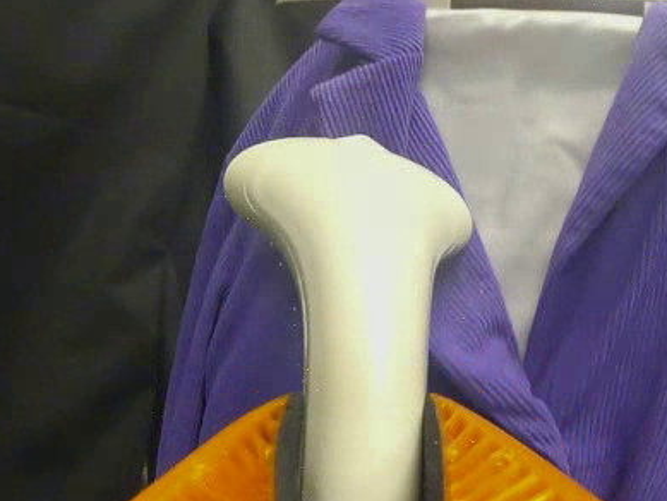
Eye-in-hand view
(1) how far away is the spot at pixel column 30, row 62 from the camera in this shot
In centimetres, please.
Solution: about 65.4 centimeters
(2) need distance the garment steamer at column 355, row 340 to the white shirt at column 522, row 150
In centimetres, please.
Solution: about 18.2 centimeters
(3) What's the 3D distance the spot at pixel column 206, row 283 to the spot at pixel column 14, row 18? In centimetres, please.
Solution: about 60.4 centimeters
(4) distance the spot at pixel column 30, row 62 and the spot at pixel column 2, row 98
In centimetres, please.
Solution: about 7.6 centimeters
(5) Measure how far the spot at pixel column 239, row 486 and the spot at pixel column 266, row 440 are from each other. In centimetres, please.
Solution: about 2.0 centimeters
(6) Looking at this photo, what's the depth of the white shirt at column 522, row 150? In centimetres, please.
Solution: about 27.1 centimeters
